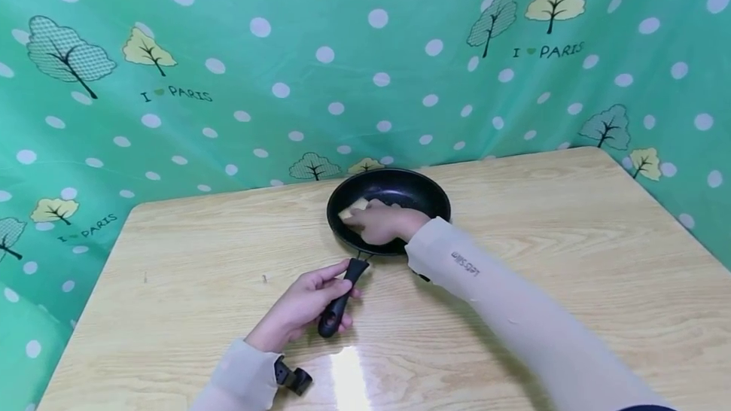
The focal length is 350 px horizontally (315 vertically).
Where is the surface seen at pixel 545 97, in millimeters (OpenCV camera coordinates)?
(320, -214, 635)

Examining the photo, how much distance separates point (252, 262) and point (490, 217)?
1.408 feet

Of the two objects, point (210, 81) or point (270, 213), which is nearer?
point (210, 81)

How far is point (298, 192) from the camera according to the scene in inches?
28.26

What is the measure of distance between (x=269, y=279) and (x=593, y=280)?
1.646 feet

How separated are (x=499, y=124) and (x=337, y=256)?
417 millimetres

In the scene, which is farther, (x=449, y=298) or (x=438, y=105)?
(x=438, y=105)

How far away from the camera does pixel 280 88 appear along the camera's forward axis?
1.702 feet

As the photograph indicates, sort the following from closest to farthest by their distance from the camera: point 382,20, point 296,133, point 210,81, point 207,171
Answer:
point 382,20
point 210,81
point 296,133
point 207,171

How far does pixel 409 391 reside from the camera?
464 millimetres

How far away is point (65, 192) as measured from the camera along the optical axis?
62.4cm

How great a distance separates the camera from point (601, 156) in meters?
0.74

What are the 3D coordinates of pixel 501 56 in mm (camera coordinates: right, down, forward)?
(227, -276, 587)

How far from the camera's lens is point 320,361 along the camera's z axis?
48.9cm

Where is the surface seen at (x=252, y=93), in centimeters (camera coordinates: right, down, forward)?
(-17.6, -19.2, 52.4)

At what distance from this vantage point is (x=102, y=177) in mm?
643

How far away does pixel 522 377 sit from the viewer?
466 millimetres

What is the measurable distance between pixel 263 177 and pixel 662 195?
72.7 centimetres

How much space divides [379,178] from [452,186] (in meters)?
0.14

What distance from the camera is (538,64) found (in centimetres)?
58.3

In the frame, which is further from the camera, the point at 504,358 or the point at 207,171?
the point at 207,171

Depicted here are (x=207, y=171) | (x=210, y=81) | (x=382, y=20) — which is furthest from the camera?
(x=207, y=171)

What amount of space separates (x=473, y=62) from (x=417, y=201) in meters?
0.28
